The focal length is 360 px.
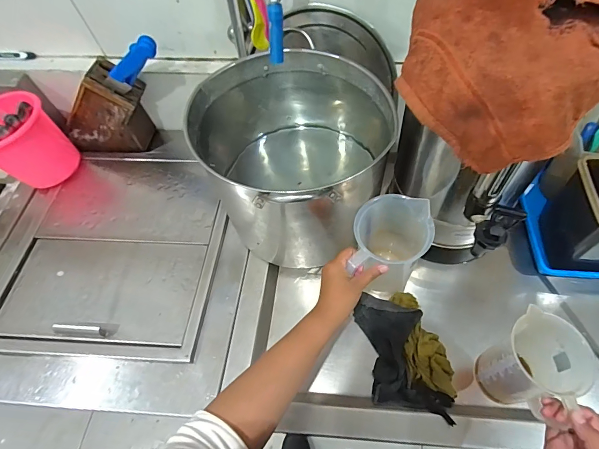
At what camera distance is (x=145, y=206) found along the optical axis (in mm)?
773

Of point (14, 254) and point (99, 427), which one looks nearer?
point (14, 254)

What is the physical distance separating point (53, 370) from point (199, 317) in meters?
0.248

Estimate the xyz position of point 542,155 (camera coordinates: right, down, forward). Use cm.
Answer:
(25.7, -7.3, 35.3)

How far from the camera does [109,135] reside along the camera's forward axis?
825 millimetres

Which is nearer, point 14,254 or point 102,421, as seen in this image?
point 14,254

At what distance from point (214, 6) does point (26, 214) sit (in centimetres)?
58.9

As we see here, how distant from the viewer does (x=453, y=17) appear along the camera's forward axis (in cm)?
36.2

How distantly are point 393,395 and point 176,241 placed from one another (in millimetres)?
490

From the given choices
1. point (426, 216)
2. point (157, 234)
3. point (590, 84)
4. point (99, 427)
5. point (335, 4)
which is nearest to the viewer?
point (590, 84)

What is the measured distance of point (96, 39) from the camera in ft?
2.530

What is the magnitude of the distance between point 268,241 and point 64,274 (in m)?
0.401

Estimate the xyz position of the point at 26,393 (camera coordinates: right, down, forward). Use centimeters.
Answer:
(-44.4, 27.8, 62.9)

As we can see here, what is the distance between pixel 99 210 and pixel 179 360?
375mm

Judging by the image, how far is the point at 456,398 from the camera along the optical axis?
0.533 meters

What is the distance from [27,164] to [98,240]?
0.699ft

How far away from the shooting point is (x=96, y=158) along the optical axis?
0.890 m

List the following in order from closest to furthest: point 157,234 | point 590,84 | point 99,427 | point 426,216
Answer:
point 590,84 → point 426,216 → point 157,234 → point 99,427

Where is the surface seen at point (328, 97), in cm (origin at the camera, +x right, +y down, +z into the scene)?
(5.7, -23.2, 64.8)

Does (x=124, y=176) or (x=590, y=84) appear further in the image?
(x=124, y=176)

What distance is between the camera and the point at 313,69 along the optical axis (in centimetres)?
61.9

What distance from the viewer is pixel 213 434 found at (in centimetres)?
35.0

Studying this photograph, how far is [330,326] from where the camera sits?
481 millimetres
